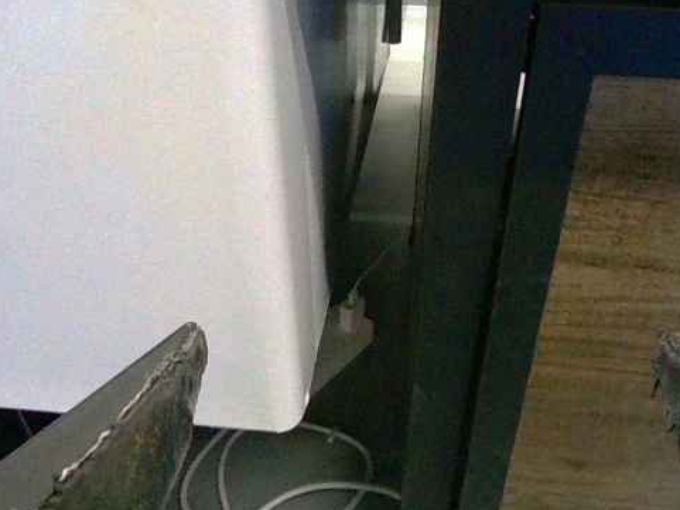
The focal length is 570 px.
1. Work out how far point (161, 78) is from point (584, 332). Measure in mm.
approximately 275 millimeters
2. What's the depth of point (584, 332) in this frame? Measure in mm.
approximately 339 millimeters
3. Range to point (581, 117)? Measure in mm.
approximately 244 millimeters
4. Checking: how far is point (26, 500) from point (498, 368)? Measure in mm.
approximately 311 millimeters
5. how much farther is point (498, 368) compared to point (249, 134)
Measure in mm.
approximately 91 millimeters
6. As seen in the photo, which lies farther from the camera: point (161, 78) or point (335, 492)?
point (335, 492)
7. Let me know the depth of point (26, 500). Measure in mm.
approximately 64 millimeters
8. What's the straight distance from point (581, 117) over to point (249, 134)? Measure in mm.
approximately 149 millimeters
